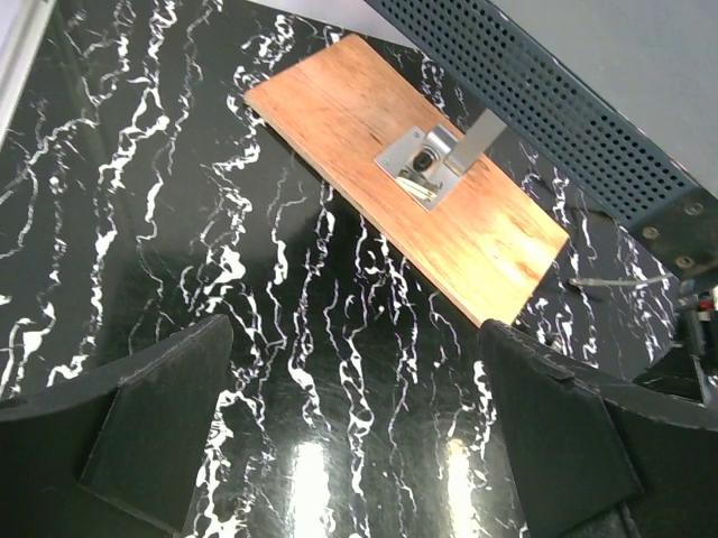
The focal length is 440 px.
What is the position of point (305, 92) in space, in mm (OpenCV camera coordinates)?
(-73, -239, 577)

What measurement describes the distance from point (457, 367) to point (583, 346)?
0.20 m

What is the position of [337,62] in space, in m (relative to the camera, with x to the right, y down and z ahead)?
(-0.033, -0.299, 0.617)

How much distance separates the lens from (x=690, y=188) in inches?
8.30

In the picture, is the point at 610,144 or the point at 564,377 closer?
the point at 564,377

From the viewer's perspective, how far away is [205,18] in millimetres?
585

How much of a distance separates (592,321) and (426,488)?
339mm

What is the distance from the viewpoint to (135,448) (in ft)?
0.29

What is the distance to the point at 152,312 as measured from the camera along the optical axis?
0.43 meters

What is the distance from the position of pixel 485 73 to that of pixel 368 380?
1.094 feet

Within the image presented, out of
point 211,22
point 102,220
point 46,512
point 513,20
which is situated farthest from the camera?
point 211,22

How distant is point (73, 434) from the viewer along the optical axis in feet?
0.23

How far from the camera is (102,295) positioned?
41.9 centimetres

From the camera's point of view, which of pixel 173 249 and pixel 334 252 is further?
pixel 334 252

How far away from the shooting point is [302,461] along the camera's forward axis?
422 millimetres

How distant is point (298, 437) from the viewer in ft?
1.41

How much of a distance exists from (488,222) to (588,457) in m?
0.54

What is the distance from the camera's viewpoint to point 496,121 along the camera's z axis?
1.534 ft

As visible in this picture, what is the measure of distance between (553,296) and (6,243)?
634 mm

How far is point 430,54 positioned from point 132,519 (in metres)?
0.25

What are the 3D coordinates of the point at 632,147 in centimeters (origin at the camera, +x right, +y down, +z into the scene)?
(13.5, -6.2, 21.5)

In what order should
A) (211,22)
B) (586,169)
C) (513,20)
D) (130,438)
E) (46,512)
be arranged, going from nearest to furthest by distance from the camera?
(46,512) → (130,438) → (513,20) → (586,169) → (211,22)

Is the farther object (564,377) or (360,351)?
(360,351)
